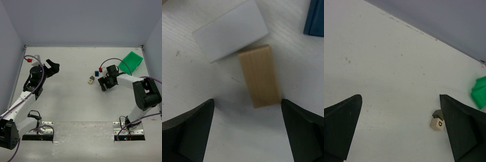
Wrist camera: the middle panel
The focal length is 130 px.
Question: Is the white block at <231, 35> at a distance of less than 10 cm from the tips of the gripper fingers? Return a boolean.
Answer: True

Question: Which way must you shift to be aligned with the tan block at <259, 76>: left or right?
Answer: Right

